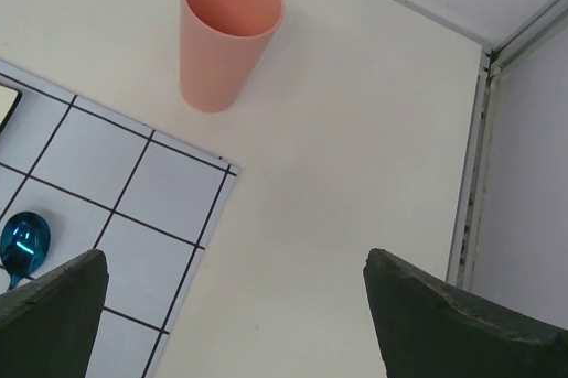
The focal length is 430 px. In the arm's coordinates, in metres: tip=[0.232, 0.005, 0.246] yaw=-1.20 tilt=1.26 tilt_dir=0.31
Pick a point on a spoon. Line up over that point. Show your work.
Spoon: pixel (24, 241)
Where the gripper would land: (181, 325)
Error right in the picture ≈ -0.130 m
Error up in the picture ≈ 0.059 m
Picture right, in the arm's axes = (cos(yaw), sin(yaw)) = (cos(-1.20), sin(-1.20)) = (0.362, -0.932)
Picture up, in the arm's axes = (-sin(yaw), cos(yaw)) = (0.932, 0.362)
Move = error right * picture right + error up * picture up = -0.130 * (0.362, -0.932) + 0.059 * (0.932, 0.362) = (0.008, 0.143) m
Goal = tip + move = (0.232, 0.005) + (0.008, 0.143) = (0.240, 0.148) m
Distance to move = sqrt(0.008^2 + 0.143^2) = 0.143 m
Already lined up (within 0.02 m)? 0.143 >= 0.02, so no
